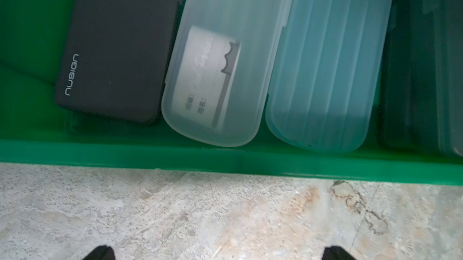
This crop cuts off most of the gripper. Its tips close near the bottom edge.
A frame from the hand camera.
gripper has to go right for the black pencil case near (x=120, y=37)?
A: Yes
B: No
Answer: B
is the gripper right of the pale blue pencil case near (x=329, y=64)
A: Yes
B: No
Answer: B
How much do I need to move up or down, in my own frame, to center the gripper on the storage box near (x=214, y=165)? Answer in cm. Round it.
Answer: Up: 2 centimetres
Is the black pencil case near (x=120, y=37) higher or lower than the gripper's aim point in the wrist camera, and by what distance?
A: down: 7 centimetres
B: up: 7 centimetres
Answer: B
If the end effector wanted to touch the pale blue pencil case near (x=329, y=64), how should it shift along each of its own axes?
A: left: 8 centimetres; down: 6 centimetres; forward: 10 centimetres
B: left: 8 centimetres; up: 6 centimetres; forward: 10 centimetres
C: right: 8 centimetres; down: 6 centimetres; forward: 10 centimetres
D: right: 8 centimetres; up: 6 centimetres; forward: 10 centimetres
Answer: D
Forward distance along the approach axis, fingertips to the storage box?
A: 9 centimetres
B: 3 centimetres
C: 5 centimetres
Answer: B
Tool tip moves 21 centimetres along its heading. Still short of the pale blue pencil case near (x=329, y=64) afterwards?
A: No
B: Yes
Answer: A
